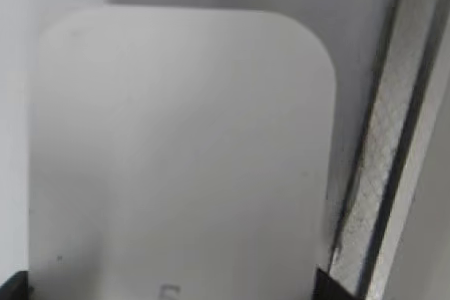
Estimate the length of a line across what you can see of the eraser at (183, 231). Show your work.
True size ≈ 5.9 cm
Opposite edges: (30, 230), (319, 233)
Apparent size = √((319 − 30)² + (233 − 230)²) = 289 px
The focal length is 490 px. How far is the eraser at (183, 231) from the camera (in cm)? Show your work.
Depth = focal length × true size ÷ apparent size = 490 × 5.9 ÷ 289 = 10.0 cm
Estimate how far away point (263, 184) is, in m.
0.10
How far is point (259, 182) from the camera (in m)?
0.10
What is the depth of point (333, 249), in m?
0.15
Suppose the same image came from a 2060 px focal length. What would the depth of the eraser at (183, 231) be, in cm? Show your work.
Depth = focal length × true size ÷ apparent size = 2060 × 5.9 ÷ 289 = 42.1 cm
